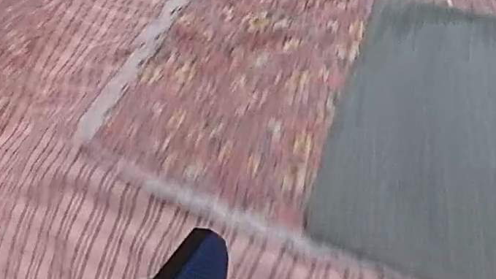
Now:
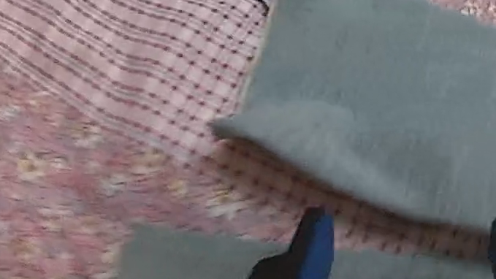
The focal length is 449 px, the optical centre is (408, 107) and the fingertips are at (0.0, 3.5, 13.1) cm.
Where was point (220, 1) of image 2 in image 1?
[240, 252]
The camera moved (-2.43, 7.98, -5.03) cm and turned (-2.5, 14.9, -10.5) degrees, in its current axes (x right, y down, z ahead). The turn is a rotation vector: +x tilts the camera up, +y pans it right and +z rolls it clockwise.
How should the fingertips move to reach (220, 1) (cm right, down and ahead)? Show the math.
Same point in image 1: (240, 252)
Lens distortion: too large to triangulate
Estimated depth ~ 18.6 cm
Right of the camera ~ -8.5 cm
Down from the camera ~ -4.8 cm
From the fingertips = (right, down, depth) - fingertips = (-8.5, -4.8, 18.6) - (0.0, 3.5, 13.1) = (-8.5, -8.3, 5.5) cm
Would the fingertips close on that exact spot? no
